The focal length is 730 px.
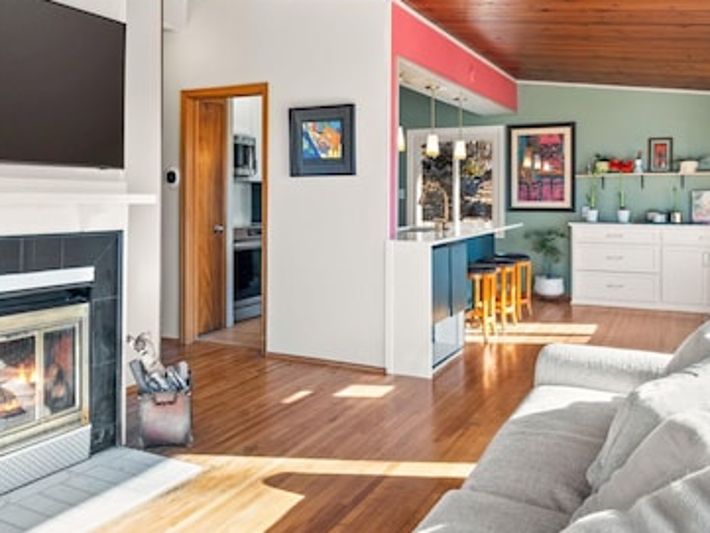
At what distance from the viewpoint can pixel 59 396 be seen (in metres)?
3.16

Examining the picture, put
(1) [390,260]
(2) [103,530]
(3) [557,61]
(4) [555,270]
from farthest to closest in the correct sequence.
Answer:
(4) [555,270]
(3) [557,61]
(1) [390,260]
(2) [103,530]

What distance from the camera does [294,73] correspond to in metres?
5.11

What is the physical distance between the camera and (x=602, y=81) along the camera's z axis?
306 inches

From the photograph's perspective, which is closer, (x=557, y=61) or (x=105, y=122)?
(x=105, y=122)

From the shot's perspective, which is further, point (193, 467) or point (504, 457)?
point (193, 467)

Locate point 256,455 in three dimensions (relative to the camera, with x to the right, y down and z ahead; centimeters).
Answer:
(-44, 84, 336)

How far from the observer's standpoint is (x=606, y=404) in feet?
7.91

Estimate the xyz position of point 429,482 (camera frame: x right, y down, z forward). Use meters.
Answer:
(0.31, 0.88, 3.05)

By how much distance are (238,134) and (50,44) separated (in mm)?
4076

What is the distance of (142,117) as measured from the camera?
4300 millimetres

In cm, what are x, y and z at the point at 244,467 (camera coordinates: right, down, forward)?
(-47, 86, 321)

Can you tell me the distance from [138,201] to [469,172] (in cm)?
594

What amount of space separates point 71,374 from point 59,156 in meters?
0.94

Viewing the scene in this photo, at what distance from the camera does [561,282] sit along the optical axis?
8.22 m

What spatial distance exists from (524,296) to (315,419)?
3.92m

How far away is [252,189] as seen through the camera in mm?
7327

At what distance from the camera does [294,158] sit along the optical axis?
5.16 metres

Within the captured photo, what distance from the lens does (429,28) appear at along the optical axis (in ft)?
17.9

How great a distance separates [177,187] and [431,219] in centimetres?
431

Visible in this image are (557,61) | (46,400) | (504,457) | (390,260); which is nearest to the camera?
(504,457)

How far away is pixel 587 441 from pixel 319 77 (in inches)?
141

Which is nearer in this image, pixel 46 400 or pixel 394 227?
pixel 46 400
